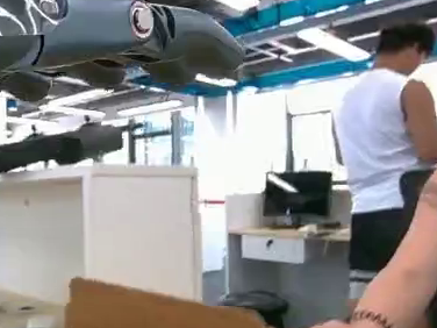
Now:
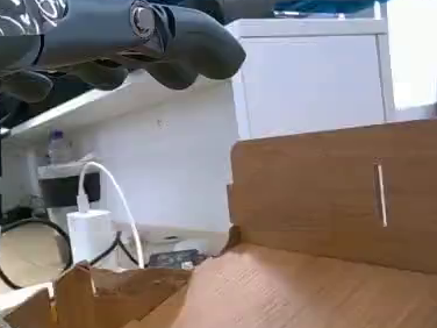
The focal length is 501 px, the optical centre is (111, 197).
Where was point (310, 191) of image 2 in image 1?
[113, 321]
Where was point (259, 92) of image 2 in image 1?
[102, 217]
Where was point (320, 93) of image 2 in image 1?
[147, 218]
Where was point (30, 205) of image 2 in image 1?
out of view
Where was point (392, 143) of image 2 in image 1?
[154, 305]
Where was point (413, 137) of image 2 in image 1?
[163, 305]
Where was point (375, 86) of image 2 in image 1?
[188, 214]
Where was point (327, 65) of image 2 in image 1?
[154, 198]
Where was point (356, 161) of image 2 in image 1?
[137, 310]
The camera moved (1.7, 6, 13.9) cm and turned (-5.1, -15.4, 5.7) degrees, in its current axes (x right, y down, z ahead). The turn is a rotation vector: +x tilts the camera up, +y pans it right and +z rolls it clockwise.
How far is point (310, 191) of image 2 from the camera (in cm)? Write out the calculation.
Same point in image 1: (113, 321)
Lens distortion: small
With the camera's turn undone = (113, 321) rotated by (5.1, 15.4, -5.7) degrees = (260, 271)
Shift in y = 271 − 191 = 80 px
Pixels from centre = 271 − 197 = 74 px
Depth = (focal length × move down − pixels from centre × move ahead) ÷ shift = (501 × 6 − 74 × 13.9) ÷ 80 = (3006 − 1028.6) ÷ 80 = 1977.4 ÷ 80 = 24.7 cm
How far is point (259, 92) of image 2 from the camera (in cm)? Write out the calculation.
Same point in image 1: (102, 217)
Lens distortion: small
With the camera's turn undone = (102, 217) rotated by (5.1, 15.4, -5.7) degrees = (239, 166)
Shift in y = 166 − 92 = 74 px
Pixels from centre = 166 − 197 = -31 px
Depth = (focal length × move down − pixels from centre × move ahead) ÷ shift = (501 × 6 − (-31) × 13.9) ÷ 74 = (3006 − (-430.9)) ÷ 74 = 3436.9 ÷ 74 = 46.4 cm
